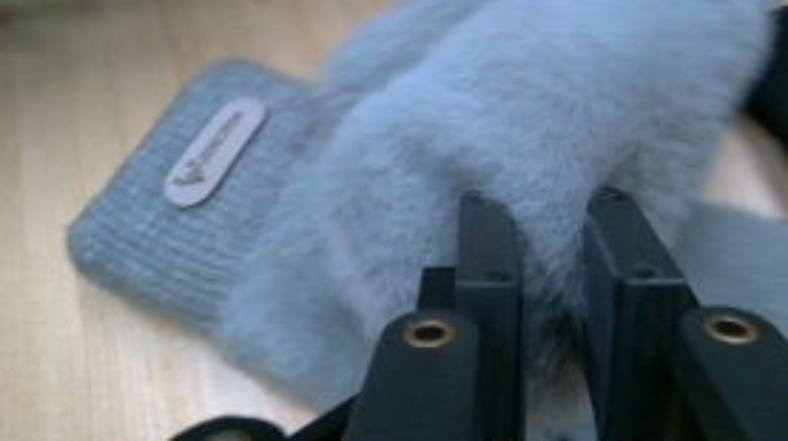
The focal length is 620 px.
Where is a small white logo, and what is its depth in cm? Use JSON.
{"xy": [197, 172], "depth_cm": 17.9}
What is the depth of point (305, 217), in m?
0.16
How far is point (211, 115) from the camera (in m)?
0.19
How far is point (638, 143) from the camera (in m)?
0.14
